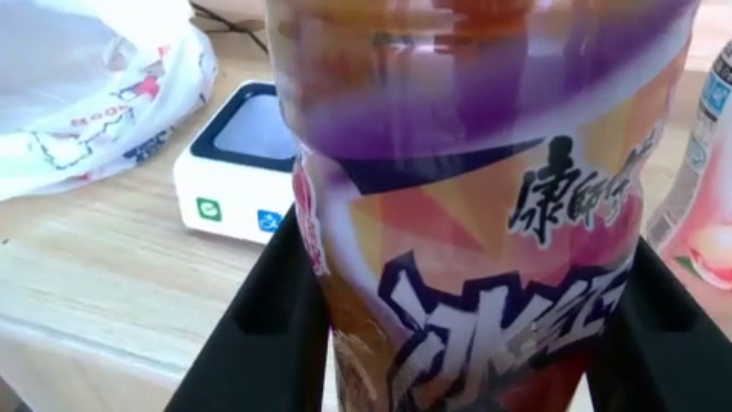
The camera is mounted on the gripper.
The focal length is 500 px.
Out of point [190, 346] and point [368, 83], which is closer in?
point [368, 83]
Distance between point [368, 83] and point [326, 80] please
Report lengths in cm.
0.6 cm
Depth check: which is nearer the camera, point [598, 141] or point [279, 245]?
point [598, 141]
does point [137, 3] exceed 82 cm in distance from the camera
no
